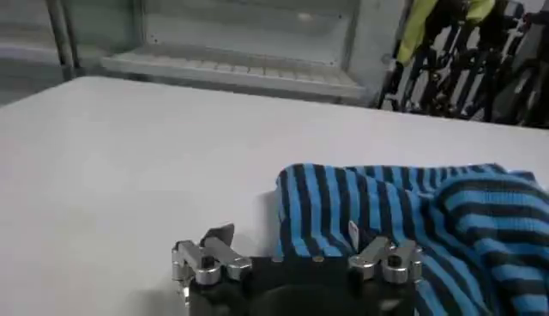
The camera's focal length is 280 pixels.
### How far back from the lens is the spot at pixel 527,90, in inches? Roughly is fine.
Somewhere near 46 in.

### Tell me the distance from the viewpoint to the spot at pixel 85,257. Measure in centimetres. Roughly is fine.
19 cm from the camera.

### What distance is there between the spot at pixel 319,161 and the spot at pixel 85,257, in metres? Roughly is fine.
Estimated: 0.25 m.

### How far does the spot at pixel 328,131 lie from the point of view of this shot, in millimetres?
Maybe 452 mm.

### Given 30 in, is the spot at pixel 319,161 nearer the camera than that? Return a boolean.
true

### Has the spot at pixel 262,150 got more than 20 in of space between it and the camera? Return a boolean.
false

